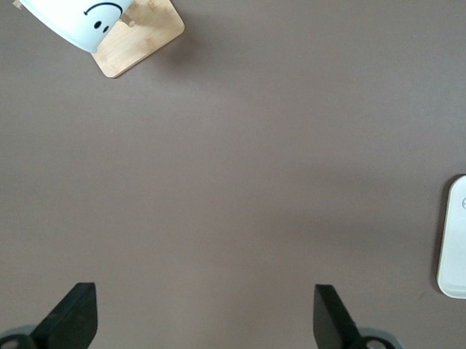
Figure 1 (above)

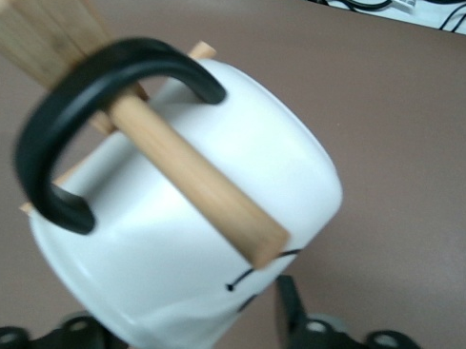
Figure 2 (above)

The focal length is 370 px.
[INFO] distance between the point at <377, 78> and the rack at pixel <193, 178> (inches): 16.2
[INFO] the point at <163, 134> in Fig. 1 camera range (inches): 25.4
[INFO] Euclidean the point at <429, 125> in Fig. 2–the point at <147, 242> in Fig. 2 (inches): 16.2
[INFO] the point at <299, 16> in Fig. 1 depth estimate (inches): 23.8
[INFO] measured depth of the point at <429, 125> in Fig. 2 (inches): 16.7
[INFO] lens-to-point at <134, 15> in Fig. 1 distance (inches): 24.1
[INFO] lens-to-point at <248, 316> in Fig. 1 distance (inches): 27.2
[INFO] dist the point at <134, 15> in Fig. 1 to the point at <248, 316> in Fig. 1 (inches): 22.5
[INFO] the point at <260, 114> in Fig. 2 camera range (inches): 4.3
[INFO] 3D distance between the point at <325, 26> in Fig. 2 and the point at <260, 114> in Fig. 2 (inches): 15.4
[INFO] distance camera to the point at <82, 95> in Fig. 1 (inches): 25.2
